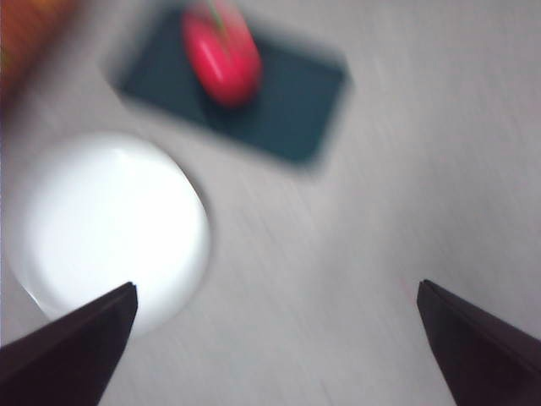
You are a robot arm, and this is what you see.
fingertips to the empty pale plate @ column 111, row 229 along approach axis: 0.259 m
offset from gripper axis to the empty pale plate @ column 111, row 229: left 0.174 m, down 0.100 m
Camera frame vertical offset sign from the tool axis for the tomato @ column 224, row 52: up
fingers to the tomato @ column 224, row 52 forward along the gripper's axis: 0.330 m
